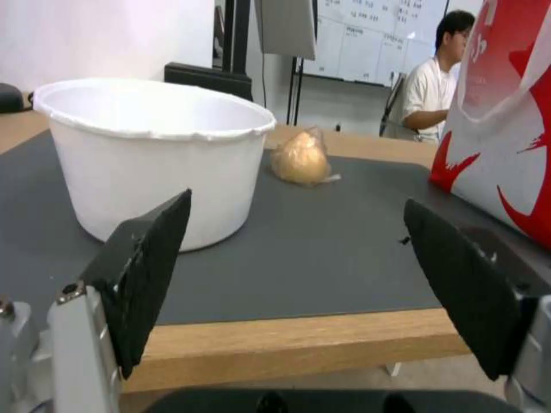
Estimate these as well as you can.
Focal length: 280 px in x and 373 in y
**Question:** pixel (283, 206) vs pixel (453, 69), which is further away
**Answer:** pixel (453, 69)

**Question:** Say the depth of pixel (398, 41).
**Answer:** 2.89 metres

**Question:** Say the depth of pixel (105, 280).
**Answer:** 0.08 metres

**Question:** Estimate the distance between the camera and pixel (523, 119).
**Answer:** 0.38 metres

**Question:** what depth is pixel (331, 113) at
**Answer:** 3.11 metres

